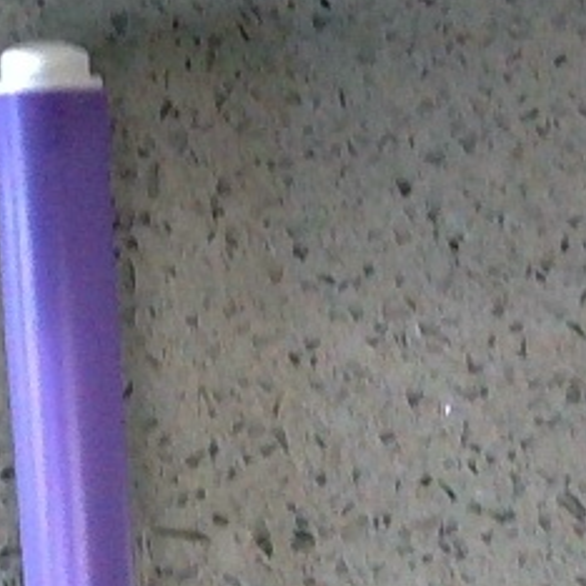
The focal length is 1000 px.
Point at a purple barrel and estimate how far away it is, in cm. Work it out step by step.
Position in the image: (63, 447)
Endpoints: (12, 410), (124, 403)
Size in the image = sqrt((124 - 12)**2 + (410 - 403)**2) = 112 px
Actual size ~ 1.5 cm
Distance = focal length * actual size / size in the image = 1000 * 1.5 / 112 = 13.4 cm
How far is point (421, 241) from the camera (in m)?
0.142
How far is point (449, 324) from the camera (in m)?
0.143
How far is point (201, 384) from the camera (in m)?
0.145
